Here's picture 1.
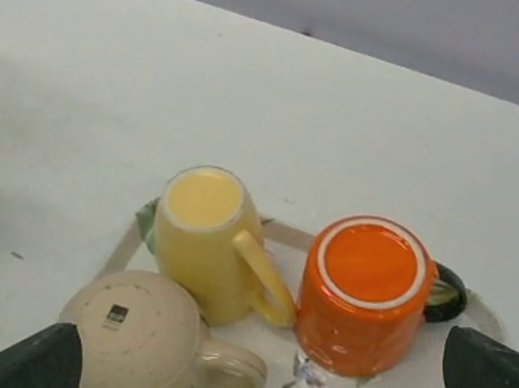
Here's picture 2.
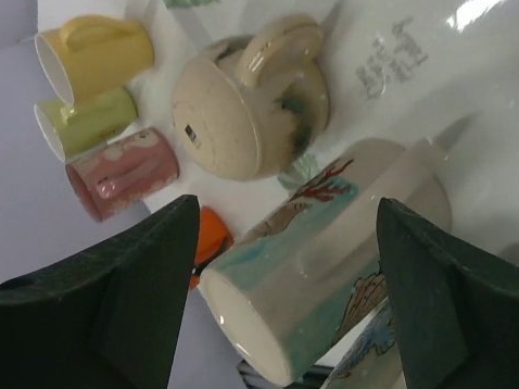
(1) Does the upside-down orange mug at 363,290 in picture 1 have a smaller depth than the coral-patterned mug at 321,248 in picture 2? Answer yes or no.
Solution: no
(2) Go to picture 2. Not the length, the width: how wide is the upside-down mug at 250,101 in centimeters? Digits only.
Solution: 11
